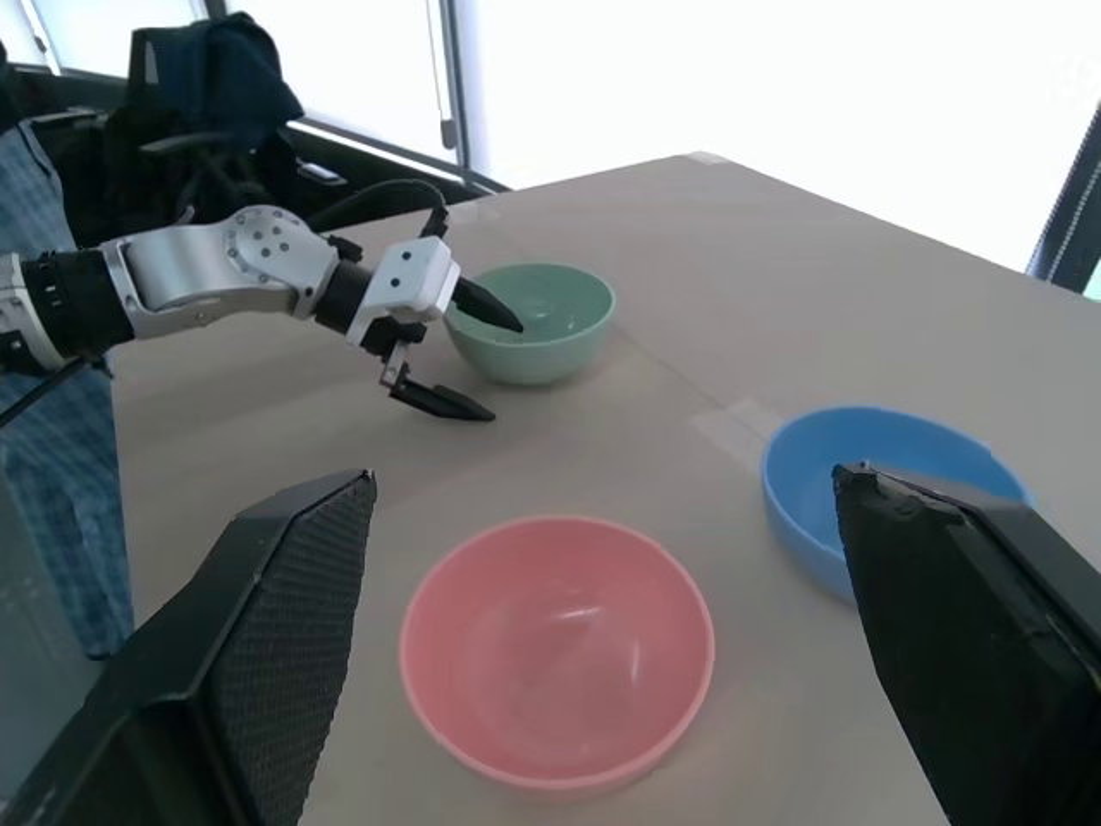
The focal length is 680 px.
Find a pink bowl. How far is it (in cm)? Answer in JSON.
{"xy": [559, 635], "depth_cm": 34.1}
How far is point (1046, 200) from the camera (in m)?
0.78
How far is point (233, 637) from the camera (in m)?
0.06
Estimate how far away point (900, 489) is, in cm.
8.5
